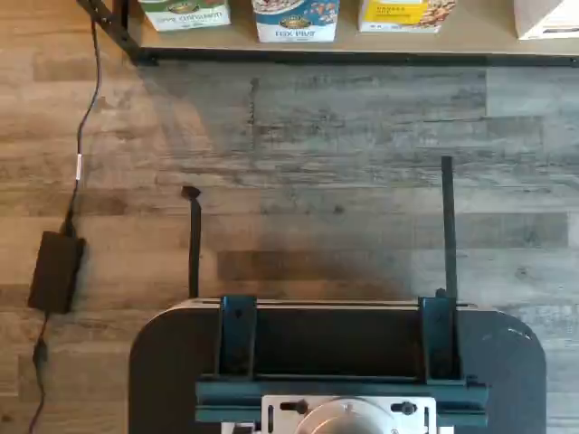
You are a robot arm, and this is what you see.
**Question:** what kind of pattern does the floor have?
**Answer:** It has a wood-grain plank pattern in mixed greys and browns.

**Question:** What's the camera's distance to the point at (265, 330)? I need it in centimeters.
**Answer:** 66.5

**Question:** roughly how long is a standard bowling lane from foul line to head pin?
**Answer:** It's 60 feet, or about 18.3 meters.

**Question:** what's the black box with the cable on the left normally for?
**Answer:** Supplying power to an electronic device.

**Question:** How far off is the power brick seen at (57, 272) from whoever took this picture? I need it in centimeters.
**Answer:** 99.1

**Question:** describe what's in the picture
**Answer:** A downward view of a wood-look floor with a shelf of food boxes along the top, a black box on a cable at left, two black strips on the floor, and dark robot hardware at the bottom.

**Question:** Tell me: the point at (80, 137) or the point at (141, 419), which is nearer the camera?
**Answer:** point at (141, 419)

